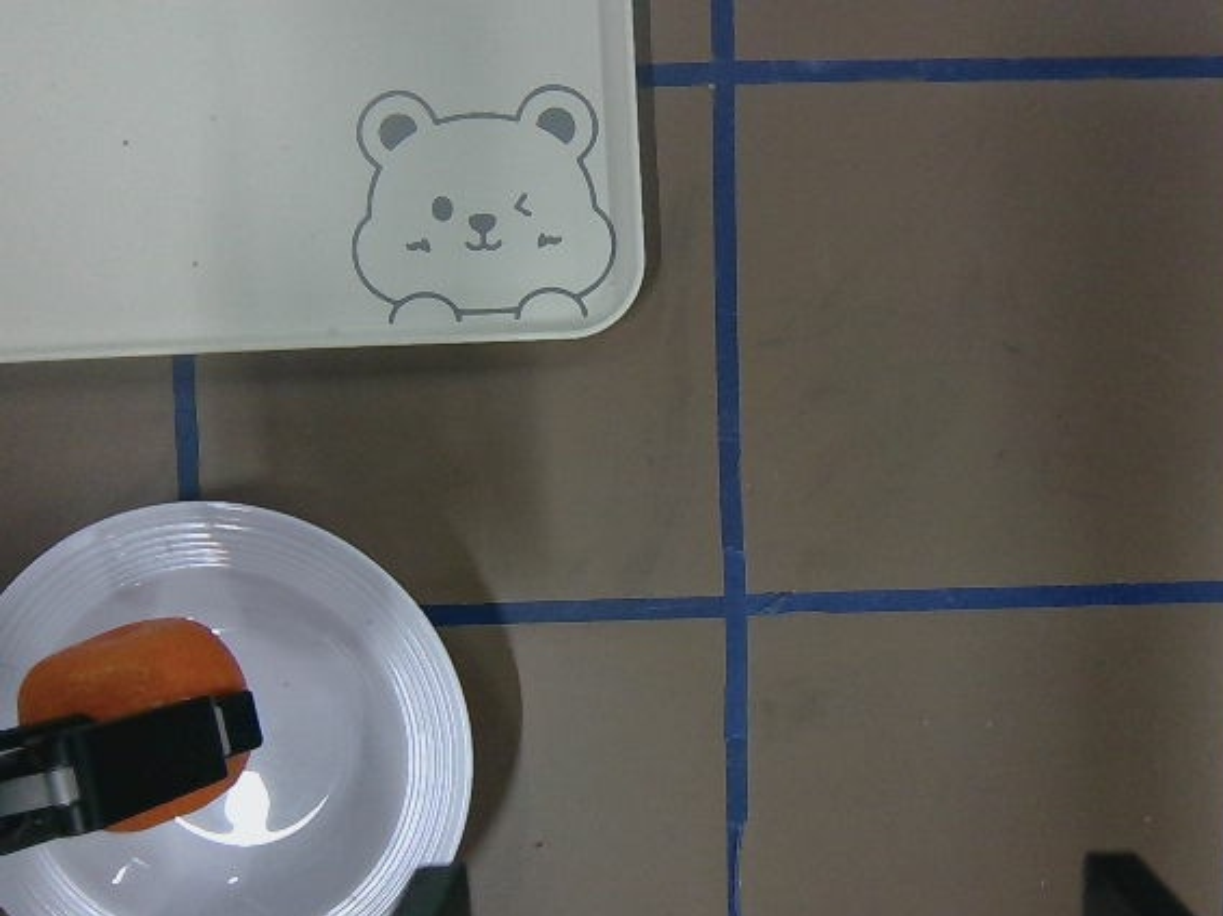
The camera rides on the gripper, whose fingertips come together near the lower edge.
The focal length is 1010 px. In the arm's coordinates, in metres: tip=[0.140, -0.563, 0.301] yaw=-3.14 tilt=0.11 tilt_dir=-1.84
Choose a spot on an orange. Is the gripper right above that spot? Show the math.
Orange: at (145, 664)
Going straight down, the gripper lands at: (705, 640)
Offset right in the picture ≈ -0.186 m
Offset up in the picture ≈ 0.014 m (measured in the arm's xy plane; from this camera angle, the point appears below the landing spot)
Picture right, in the arm's axes = (cos(yaw), sin(yaw)) = (cos(-3.14), sin(-3.14)) = (-1.000, -0.002)
Picture up, in the arm's axes = (-sin(yaw), cos(yaw)) = (0.002, -1.000)
Move = offset right · picture right + offset up · picture up = -0.186 · (-1.000, -0.002) + 0.014 · (0.002, -1.000) = (0.186, -0.014) m
Goal = tip + move = (0.140, -0.563) + (0.186, -0.014) = (0.326, -0.577) m
Length of the move = √(0.186² + (-0.014)²) = 0.187 m
Lined up (within 0.02 m)? 0.187 ≥ 0.02, so no
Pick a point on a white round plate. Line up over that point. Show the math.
White round plate: at (251, 901)
Going straight down, the gripper lands at: (705, 640)
Offset right in the picture ≈ -0.209 m
Offset up in the picture ≈ -0.113 m
Picture right, in the arm's axes = (cos(yaw), sin(yaw)) = (cos(-3.14), sin(-3.14)) = (-1.000, -0.002)
Picture up, in the arm's axes = (-sin(yaw), cos(yaw)) = (0.002, -1.000)
Move = offset right · picture right + offset up · picture up = -0.209 · (-1.000, -0.002) + (-0.113) · (0.002, -1.000) = (0.209, 0.113) m
Goal = tip + move = (0.140, -0.563) + (0.209, 0.113) = (0.349, -0.450) m
Length of the move = √(0.209² + 0.113²) = 0.238 m
Lined up before the move (within 0.02 m)? 0.238 ≥ 0.02, so no
